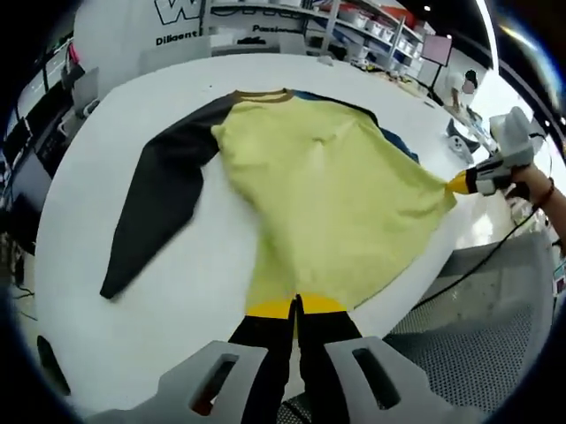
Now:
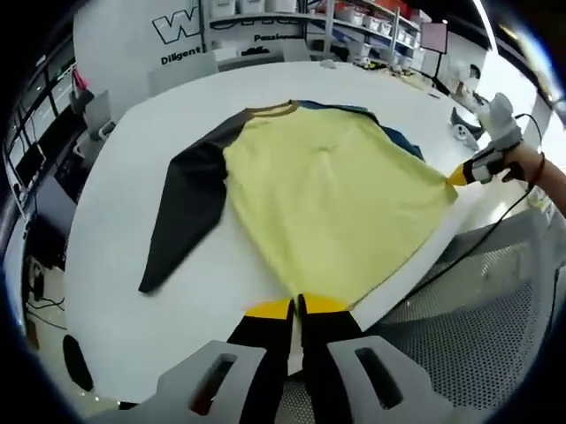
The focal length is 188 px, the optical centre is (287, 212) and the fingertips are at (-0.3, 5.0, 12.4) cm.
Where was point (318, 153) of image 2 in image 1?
[313, 144]
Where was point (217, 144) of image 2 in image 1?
[201, 124]
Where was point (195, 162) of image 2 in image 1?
[174, 144]
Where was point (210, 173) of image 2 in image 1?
[189, 157]
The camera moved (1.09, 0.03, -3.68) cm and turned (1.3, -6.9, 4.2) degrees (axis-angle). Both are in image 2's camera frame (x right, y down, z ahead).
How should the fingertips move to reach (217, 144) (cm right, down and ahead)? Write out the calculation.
Match in image 1: (201, 124)
Lens distortion: too large to triangulate
Depth ≈ 29.5 cm
Right of the camera ≈ -12.1 cm
Down from the camera ≈ -11.7 cm
From the fingertips = (right, down, depth) − fingertips = (-12.1, -11.7, 29.5) − (-0.3, 5.0, 12.4) = (-11.8, -16.7, 17.1) cm
Between the fingers? no
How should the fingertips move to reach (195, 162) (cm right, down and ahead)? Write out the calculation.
Match in image 1: (174, 144)
Lens distortion: too large to triangulate
Depth ≈ 28.1 cm
Right of the camera ≈ -15.3 cm
Down from the camera ≈ -8.2 cm
From the fingertips = (right, down, depth) − fingertips = (-15.3, -8.2, 28.1) − (-0.3, 5.0, 12.4) = (-15.0, -13.2, 15.7) cm
Between the fingers? no
